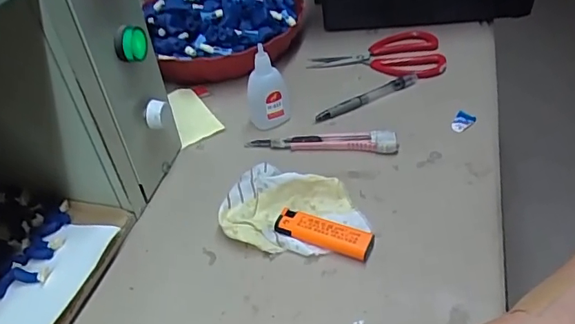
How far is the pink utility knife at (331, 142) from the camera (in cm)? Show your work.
Edges: (246, 143), (398, 143)
True size across the view ≈ 15.4 cm
Size in the image = 398 - 246 = 152 px
Focal length ≈ 500 px
Depth = focal length * true size / size in the image = 500 * 15.4 / 152 = 50.7 cm
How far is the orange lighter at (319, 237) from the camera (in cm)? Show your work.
Edges: (277, 217), (371, 248)
True size across the view ≈ 8.2 cm
Size in the image = sqrt((371 - 277)^2 + (248 - 217)^2) = 99 px
Depth = focal length * true size / size in the image = 500 * 8.2 / 99 = 41.4 cm
